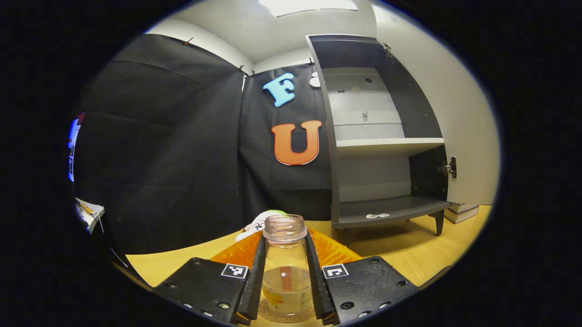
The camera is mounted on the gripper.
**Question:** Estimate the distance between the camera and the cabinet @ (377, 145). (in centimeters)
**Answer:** 28.6 cm.

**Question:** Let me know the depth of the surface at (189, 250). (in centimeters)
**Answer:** 32.0 cm.

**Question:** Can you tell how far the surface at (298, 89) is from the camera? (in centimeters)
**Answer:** 90.2 cm.

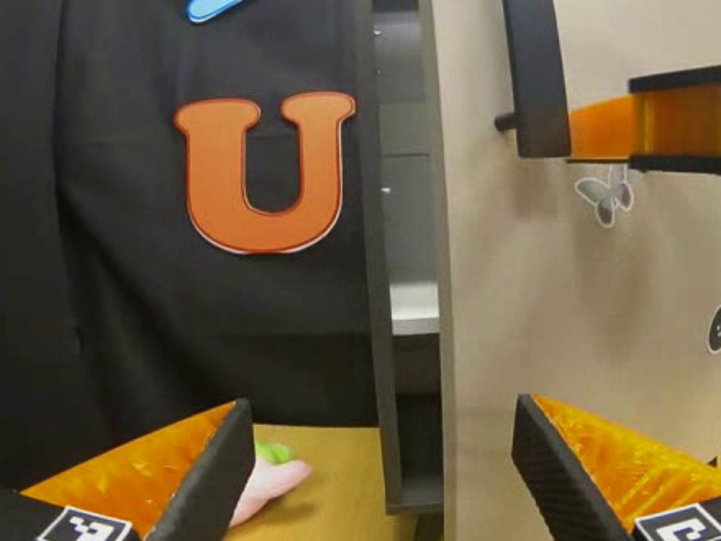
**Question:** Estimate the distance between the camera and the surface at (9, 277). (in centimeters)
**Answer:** 74.0 cm.

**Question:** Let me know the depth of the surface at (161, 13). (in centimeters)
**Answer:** 80.8 cm.

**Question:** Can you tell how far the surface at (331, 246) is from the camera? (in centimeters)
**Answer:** 83.5 cm.

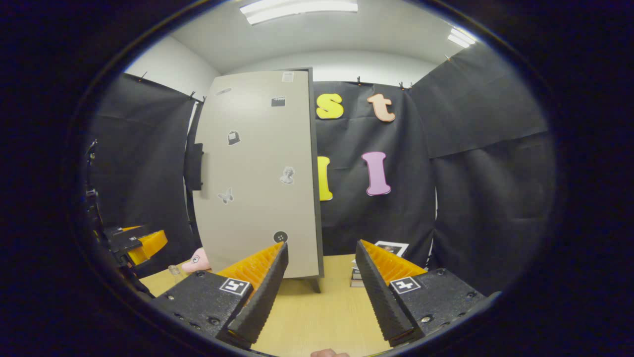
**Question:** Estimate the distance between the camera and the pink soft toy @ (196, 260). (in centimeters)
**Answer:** 52.7 cm.

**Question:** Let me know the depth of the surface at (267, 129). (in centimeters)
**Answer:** 43.2 cm.

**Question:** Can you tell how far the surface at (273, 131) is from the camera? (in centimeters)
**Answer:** 43.5 cm.

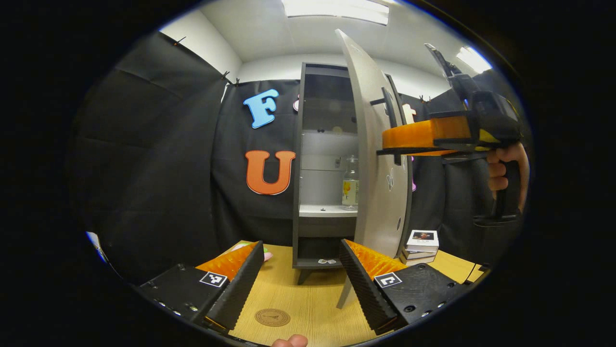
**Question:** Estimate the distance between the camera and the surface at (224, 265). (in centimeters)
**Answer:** 8.6 cm.

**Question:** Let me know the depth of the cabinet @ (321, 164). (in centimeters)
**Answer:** 69.6 cm.

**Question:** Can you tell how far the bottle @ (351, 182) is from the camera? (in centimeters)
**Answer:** 46.8 cm.

